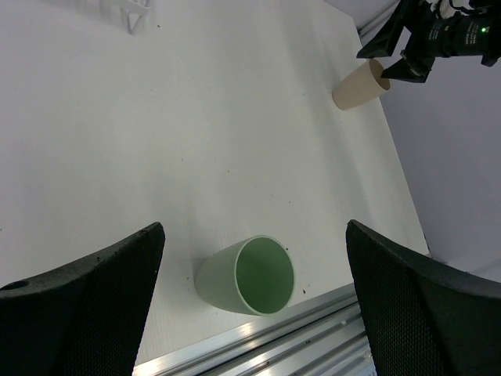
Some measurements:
Operator: How far away does the beige cup at pixel column 364, row 85 sit from the point where this was shot in centimetres? A rough figure will do. Digits only.
Robot: 62
Operator: How wide does the beige cup at pixel column 364, row 85 measure in centimetres? A rough figure will do. Digits only.
Robot: 7
Operator: Need depth of the mint cup at pixel column 247, row 278 from the camera. In centimetres, please. A rough figure will do. Digits only.
Robot: 37
